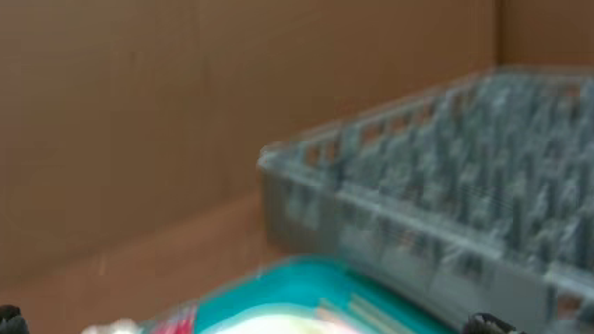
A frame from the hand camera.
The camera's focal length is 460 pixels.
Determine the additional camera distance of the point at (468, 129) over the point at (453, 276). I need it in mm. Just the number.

403

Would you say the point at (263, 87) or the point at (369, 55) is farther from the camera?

point at (369, 55)

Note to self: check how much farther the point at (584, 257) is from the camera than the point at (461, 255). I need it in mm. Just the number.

107

